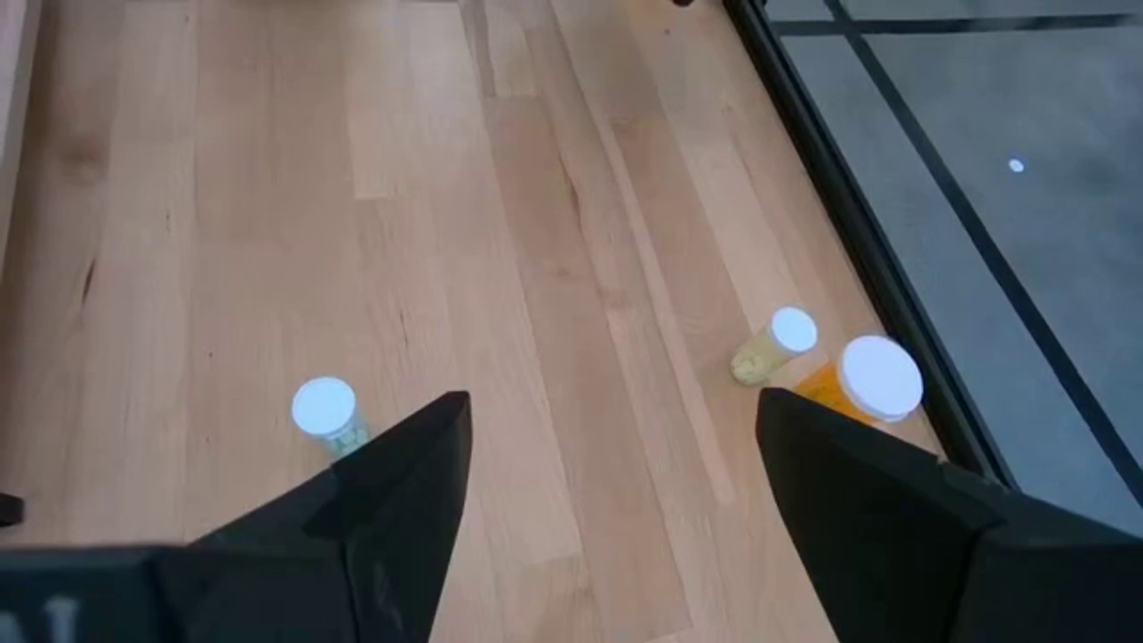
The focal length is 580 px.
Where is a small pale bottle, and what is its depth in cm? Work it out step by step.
Pixel: (327, 418)
Opposite edges: (300, 428), (355, 407)
Apparent size = √((355 − 300)² + (428 − 407)²) = 59 px
True size ≈ 2.4 cm
Distance = focal length × true size / apparent size = 580 × 2.4 / 59 = 23.6 cm
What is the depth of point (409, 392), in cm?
32.5
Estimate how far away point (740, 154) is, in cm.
44.9
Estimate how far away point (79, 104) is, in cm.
36.7
